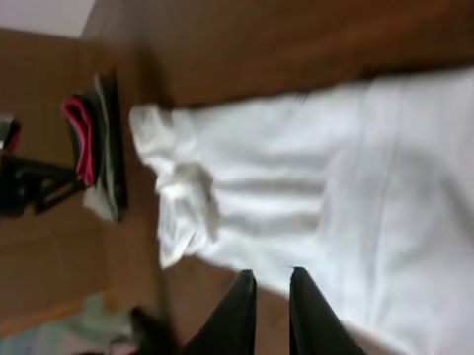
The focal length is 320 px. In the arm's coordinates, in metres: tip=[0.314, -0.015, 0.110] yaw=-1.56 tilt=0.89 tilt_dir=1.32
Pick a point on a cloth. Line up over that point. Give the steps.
Cloth: pixel (405, 198)
Where the gripper would land: (446, 211)
Offset right in the picture: about -0.024 m
Offset up in the picture: about 0.002 m
Picture right, in the arm's axes = (cos(yaw), sin(yaw)) = (cos(-1.56), sin(-1.56)) = (0.011, -1.000)
Picture up, in the arm's axes = (-sin(yaw), cos(yaw)) = (1.000, 0.011)
Move = offset right * picture right + offset up * picture up = -0.024 * (0.011, -1.000) + 0.002 * (1.000, 0.011) = (0.002, 0.024) m
Goal = tip + move = (0.314, -0.015) + (0.002, 0.024) = (0.316, 0.009) m
Distance to move = sqrt(0.002^2 + 0.024^2) = 0.024 m
Already lined up (within 0.02 m)? 0.024 >= 0.02, so no
